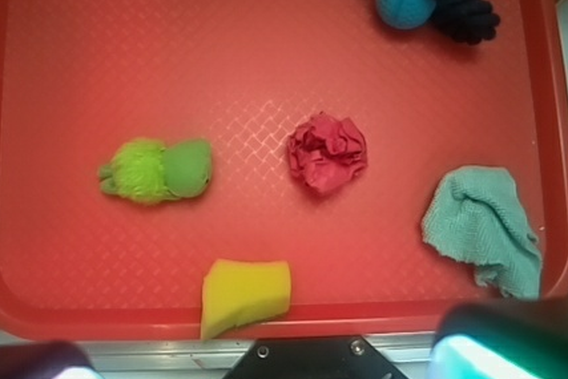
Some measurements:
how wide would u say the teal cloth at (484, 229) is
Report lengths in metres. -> 0.071 metres
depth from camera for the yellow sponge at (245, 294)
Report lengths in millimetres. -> 273 millimetres
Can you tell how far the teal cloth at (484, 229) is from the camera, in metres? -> 0.277 metres
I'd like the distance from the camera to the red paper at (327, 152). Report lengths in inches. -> 10.3 inches
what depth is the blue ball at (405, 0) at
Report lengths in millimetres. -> 283 millimetres
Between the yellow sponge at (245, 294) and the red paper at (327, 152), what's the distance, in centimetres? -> 10.1 centimetres
